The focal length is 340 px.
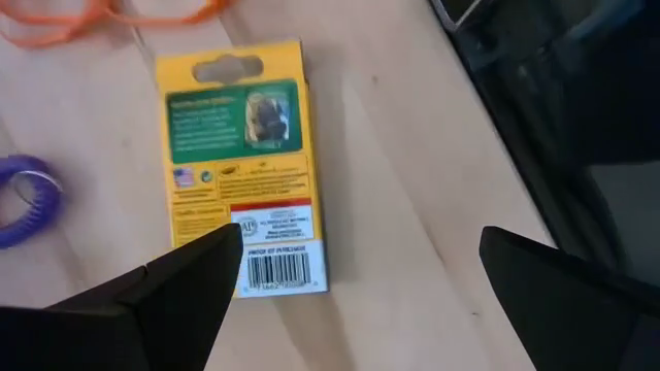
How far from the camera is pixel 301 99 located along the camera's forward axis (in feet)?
0.501

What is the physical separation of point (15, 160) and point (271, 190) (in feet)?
0.422

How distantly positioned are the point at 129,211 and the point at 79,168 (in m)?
0.035

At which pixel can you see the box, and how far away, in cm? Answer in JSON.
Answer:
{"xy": [242, 163], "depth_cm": 15.5}

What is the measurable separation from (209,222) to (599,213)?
0.602 ft

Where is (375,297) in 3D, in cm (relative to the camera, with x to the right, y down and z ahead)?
(2.1, 5.3, 16.2)

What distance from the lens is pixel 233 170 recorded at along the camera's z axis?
0.509 feet

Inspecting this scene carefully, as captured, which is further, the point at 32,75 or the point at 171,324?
the point at 32,75

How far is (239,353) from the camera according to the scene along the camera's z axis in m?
0.166

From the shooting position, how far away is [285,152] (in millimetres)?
154

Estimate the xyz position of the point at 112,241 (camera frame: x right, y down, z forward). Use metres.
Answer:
(-0.112, 0.027, 0.169)

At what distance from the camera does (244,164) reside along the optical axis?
155mm

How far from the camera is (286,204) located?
0.504ft

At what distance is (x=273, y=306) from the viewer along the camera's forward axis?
0.541 feet

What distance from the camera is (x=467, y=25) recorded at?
143 millimetres

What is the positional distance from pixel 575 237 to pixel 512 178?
0.134ft

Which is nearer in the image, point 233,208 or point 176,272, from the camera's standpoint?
point 176,272
